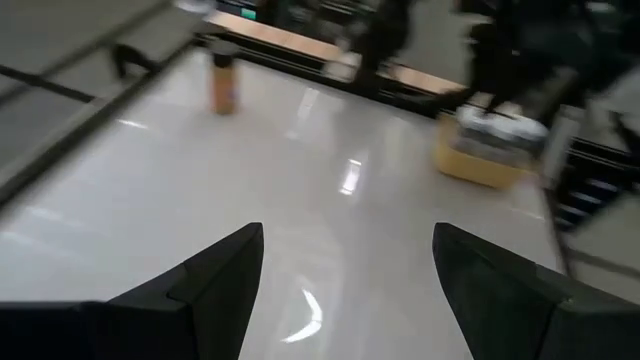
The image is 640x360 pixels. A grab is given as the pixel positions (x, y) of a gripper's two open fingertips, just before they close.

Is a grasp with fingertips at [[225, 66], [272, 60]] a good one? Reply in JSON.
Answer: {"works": false, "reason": "finger_hits_object"}

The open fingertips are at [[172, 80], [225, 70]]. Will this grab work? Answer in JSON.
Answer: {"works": false, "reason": "finger_hits_object"}

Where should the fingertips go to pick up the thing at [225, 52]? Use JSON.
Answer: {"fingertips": [[201, 65], [244, 67]]}

